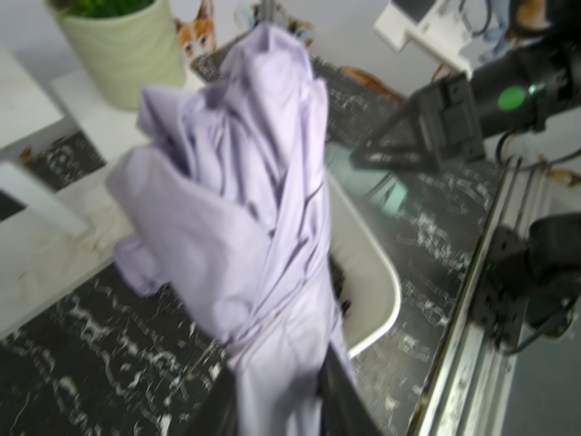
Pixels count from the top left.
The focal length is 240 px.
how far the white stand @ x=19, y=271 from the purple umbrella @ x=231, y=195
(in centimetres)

43.8 centimeters

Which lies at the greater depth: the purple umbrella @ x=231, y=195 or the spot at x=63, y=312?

The spot at x=63, y=312

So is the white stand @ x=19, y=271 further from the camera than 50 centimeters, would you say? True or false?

False

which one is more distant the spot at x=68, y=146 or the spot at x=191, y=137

The spot at x=68, y=146

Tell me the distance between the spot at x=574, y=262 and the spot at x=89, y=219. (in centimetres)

65.6 centimeters

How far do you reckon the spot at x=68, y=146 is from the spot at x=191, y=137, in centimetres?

52.9 centimeters

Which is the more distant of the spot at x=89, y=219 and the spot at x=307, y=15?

The spot at x=307, y=15

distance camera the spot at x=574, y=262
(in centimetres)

30.5 centimeters

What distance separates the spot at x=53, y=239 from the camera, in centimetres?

34.5 centimeters

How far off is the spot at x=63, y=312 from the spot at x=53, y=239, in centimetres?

10.2 centimeters

